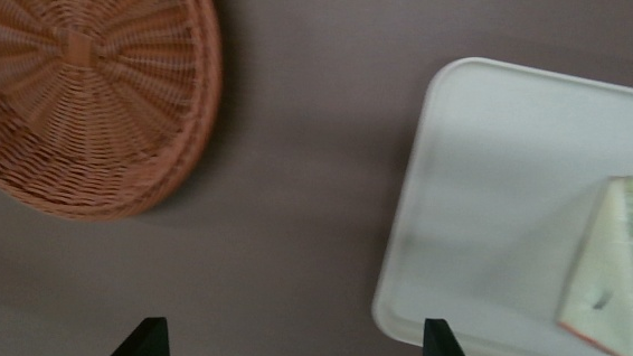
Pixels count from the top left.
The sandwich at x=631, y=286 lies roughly 34 cm from the fingertips.
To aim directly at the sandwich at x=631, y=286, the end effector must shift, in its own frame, down.
